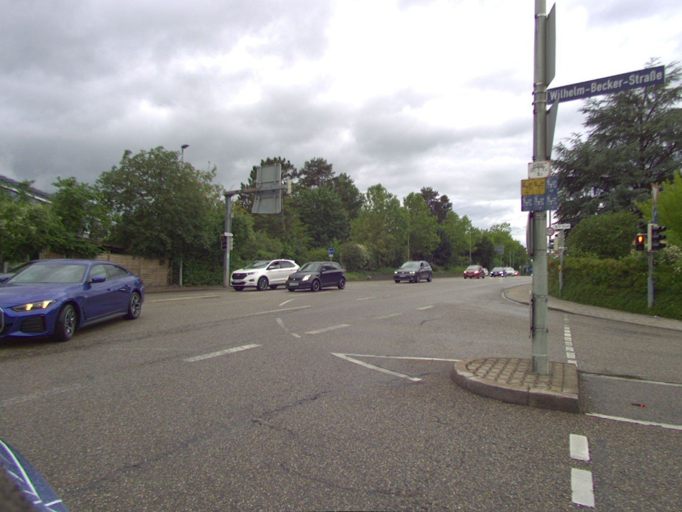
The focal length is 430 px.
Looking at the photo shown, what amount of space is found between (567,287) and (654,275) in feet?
13.3

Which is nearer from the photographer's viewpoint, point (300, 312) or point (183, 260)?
point (300, 312)

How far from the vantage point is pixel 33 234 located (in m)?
19.2

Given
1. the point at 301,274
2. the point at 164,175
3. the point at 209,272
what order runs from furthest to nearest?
the point at 209,272 → the point at 164,175 → the point at 301,274

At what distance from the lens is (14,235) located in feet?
60.6

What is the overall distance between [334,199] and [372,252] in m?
27.4

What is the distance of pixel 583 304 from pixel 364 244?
3155 centimetres

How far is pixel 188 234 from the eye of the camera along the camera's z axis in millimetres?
26477

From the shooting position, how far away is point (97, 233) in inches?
1026

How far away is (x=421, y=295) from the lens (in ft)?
60.6

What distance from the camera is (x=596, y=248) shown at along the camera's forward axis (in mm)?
19318

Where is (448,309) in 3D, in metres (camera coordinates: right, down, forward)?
(3.41, 1.65, 13.41)

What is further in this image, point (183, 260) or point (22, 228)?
point (183, 260)

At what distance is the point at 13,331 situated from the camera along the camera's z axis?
7.76m

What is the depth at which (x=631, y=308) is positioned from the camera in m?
14.4

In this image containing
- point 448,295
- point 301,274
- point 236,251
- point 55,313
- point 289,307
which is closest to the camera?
point 55,313

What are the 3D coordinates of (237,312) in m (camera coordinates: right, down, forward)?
(-2.84, 1.52, 11.83)

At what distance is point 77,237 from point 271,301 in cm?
1439

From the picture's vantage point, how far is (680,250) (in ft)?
45.6

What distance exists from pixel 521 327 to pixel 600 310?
6.18 metres

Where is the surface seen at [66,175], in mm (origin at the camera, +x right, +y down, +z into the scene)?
(-14620, -4161, 23211)

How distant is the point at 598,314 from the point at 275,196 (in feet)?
62.1

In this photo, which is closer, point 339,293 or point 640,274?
point 640,274
